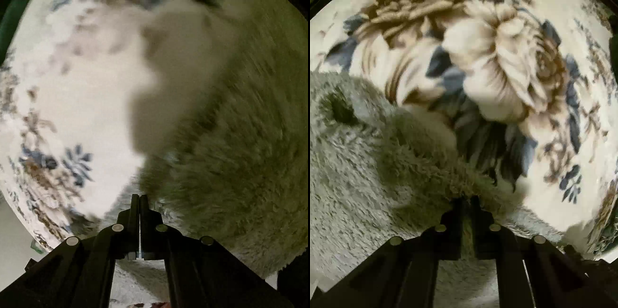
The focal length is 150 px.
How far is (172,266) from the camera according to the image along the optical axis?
1.88 inches

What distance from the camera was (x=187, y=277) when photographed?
0.136 ft

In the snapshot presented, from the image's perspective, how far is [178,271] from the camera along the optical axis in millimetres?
44

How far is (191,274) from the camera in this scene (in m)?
0.042

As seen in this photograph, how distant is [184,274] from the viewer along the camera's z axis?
42mm

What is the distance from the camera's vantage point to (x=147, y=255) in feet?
0.200

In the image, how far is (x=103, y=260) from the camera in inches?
1.86
